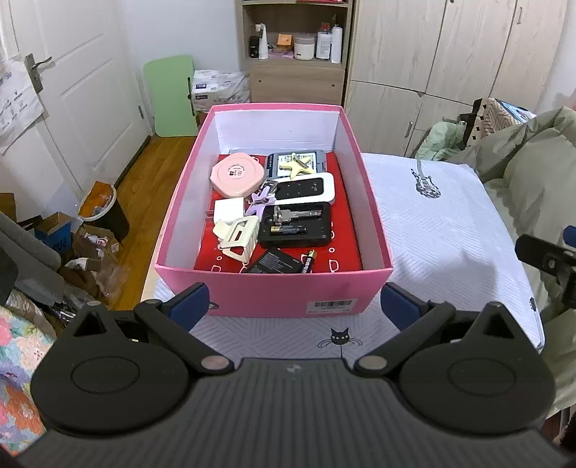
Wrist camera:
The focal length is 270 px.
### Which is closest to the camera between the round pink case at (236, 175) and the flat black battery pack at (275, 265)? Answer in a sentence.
Depth-wise, of the round pink case at (236, 175) and the flat black battery pack at (275, 265), the nearer is the flat black battery pack.

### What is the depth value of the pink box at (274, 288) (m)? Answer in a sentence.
The estimated depth of the pink box at (274, 288) from the camera is 0.227 metres.

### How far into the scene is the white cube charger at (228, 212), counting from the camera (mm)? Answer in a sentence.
From where the picture was taken, the white cube charger at (228, 212) is about 353 millimetres away.

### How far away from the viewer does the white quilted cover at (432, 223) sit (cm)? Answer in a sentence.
The camera is separated from the white quilted cover at (432, 223) by 39.5 centimetres.

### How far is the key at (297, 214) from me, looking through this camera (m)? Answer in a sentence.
In this image, the depth of the key at (297, 214) is roughly 0.346 metres.

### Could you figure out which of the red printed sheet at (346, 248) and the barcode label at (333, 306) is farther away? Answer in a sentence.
In terms of distance to the camera, between the red printed sheet at (346, 248) and the barcode label at (333, 306) the larger belongs to the red printed sheet.

